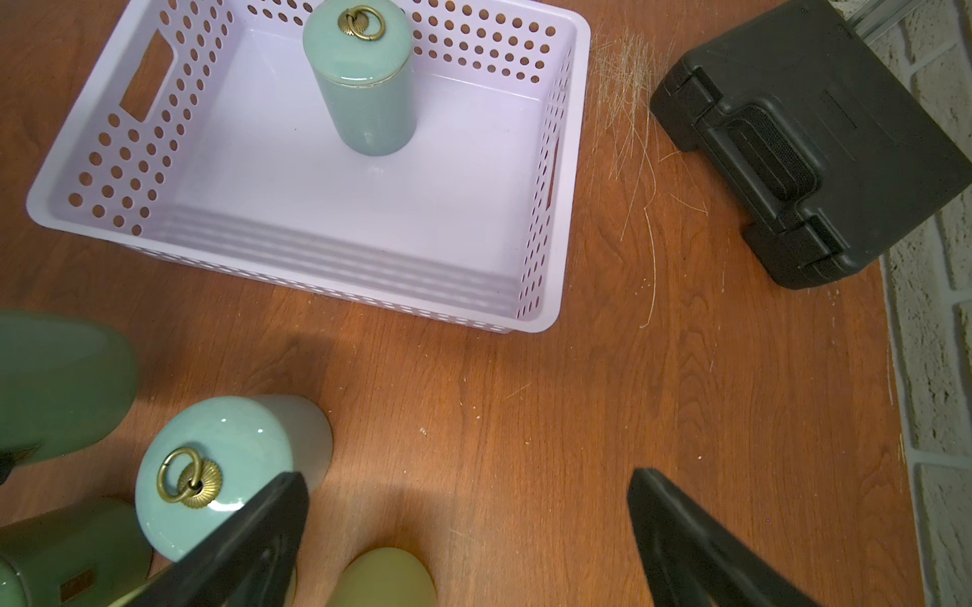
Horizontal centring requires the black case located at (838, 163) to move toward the left.
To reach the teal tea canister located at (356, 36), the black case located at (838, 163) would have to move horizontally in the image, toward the left.
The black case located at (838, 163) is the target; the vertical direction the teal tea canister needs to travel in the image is down.
